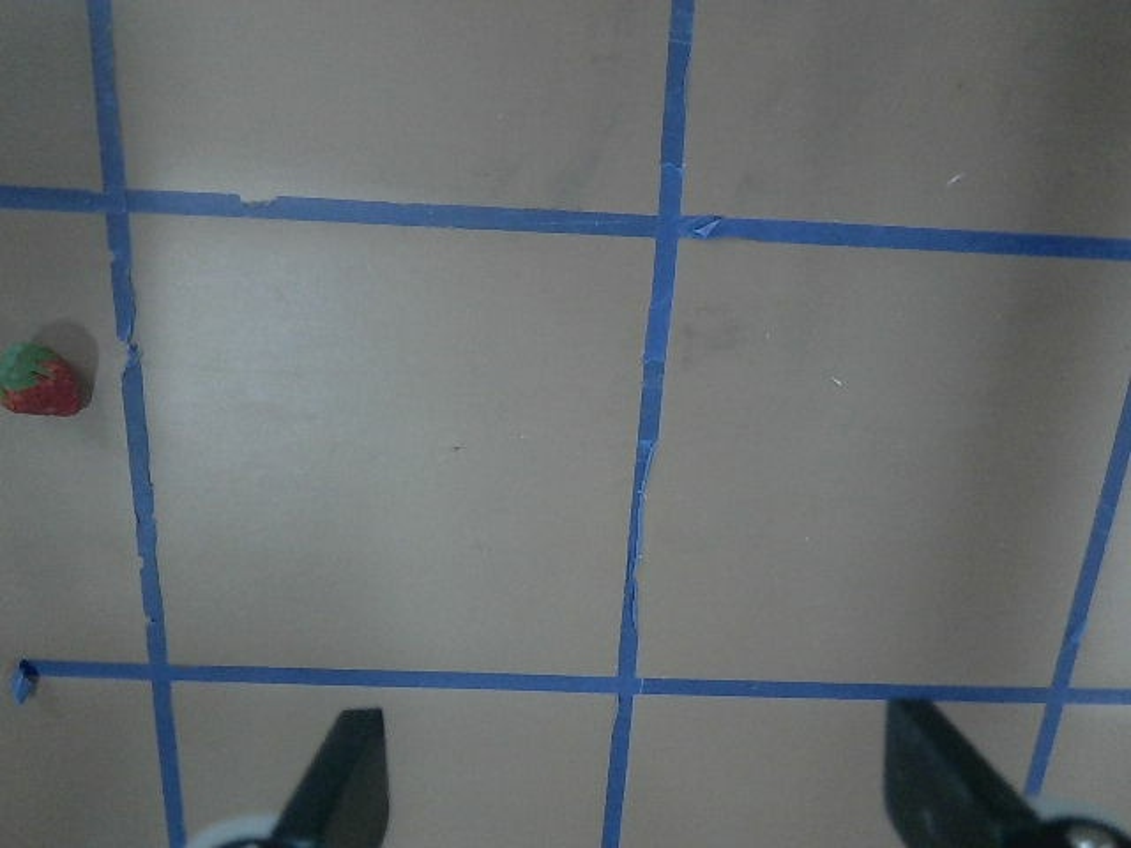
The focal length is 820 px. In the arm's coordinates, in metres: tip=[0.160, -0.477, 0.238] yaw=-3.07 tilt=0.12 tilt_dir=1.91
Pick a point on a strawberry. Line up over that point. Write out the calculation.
Strawberry: at (37, 380)
Going straight down, the gripper lands at: (581, 437)
Offset right in the image ≈ -0.234 m
Offset up in the image ≈ 0.039 m
Image right, in the arm's axes = (cos(yaw), sin(yaw)) = (cos(-3.07), sin(-3.07)) = (-0.997, -0.072)
Image up, in the arm's axes = (-sin(yaw), cos(yaw)) = (0.072, -0.997)
Move = offset right × image right + offset up × image up = -0.234 × (-0.997, -0.072) + 0.039 × (0.072, -0.997) = (0.236, -0.022) m
Goal = tip + move = (0.160, -0.477) + (0.236, -0.022) = (0.396, -0.499) m
Distance to move = √(0.236² + (-0.022)²) = 0.237 m
Already lined up (within 0.02 m)? 0.237 ≥ 0.02, so no
